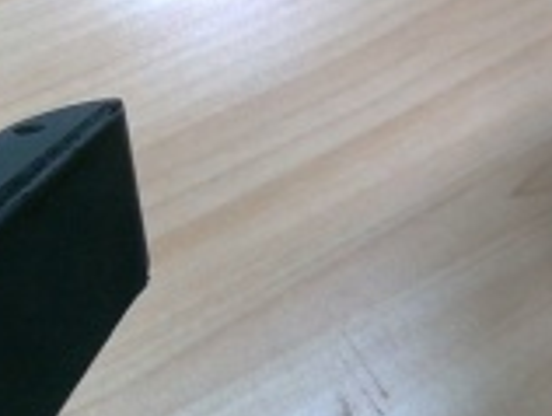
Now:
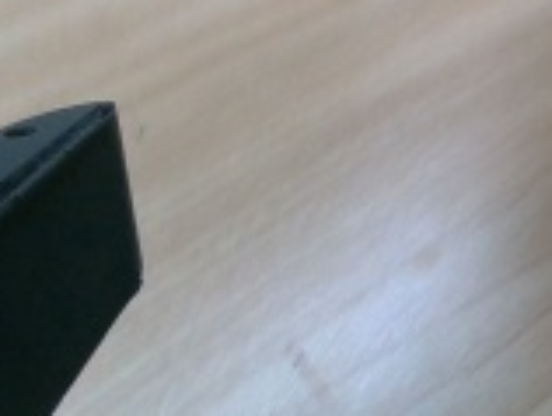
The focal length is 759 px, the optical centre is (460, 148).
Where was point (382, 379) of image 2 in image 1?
out of view
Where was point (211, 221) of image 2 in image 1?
out of view
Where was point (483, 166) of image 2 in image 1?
out of view
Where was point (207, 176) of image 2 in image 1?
out of view
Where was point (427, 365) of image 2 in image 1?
out of view
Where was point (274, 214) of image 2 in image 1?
out of view
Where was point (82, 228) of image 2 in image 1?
on the gripper
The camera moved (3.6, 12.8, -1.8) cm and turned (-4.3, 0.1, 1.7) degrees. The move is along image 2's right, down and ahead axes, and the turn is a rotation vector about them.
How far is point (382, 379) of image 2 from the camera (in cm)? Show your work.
In image 1: out of view, so can't triangulate
Estimated depth ≈ 16.0 cm
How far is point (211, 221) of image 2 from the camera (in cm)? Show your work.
In image 1: out of view, so can't triangulate
Estimated depth ≈ 17.4 cm
